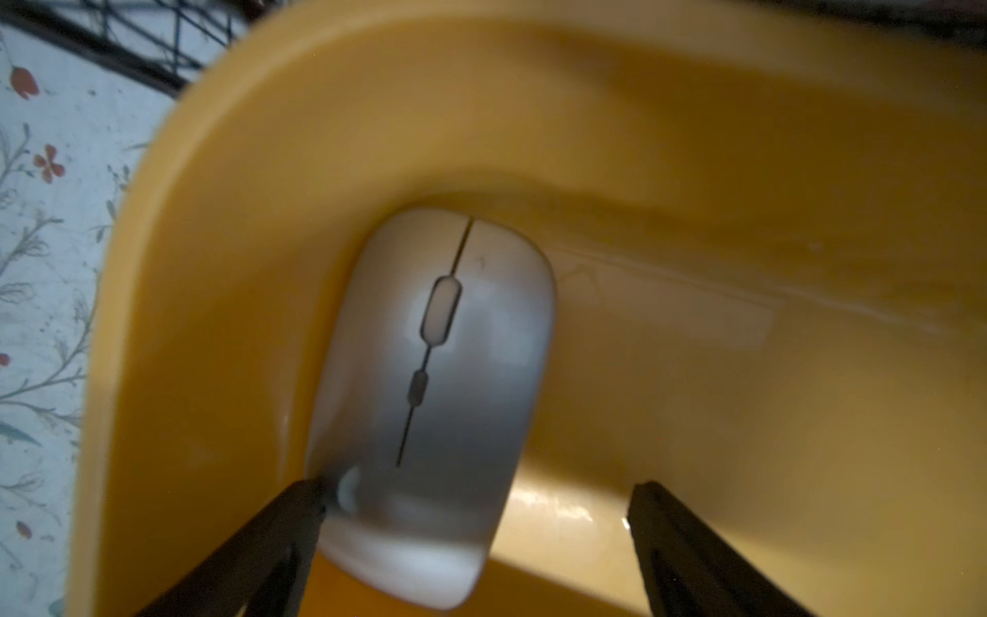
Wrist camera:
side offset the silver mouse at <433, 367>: Left by 12 mm
